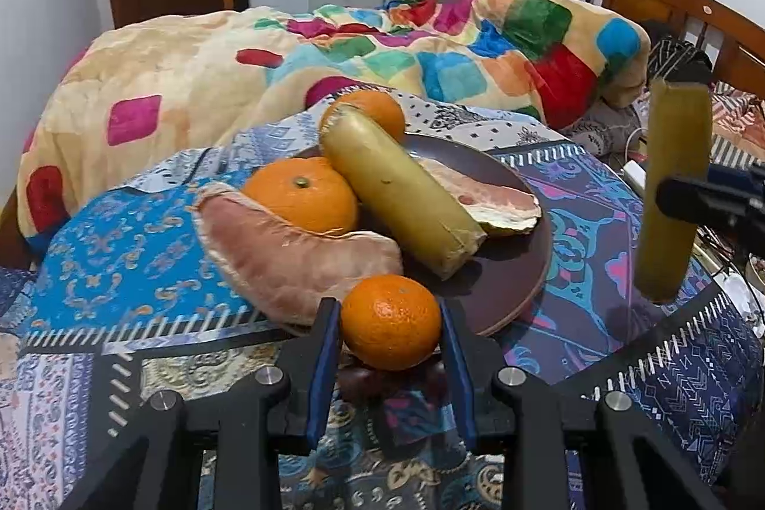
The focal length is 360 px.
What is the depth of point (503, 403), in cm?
7.0
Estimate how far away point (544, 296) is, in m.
0.20
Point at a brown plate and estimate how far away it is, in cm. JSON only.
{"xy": [496, 284], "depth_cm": 18.9}
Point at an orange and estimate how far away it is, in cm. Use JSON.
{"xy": [389, 316], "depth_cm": 10.2}
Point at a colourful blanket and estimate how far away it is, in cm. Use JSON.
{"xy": [162, 87], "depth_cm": 44.4}
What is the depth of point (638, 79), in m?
0.61
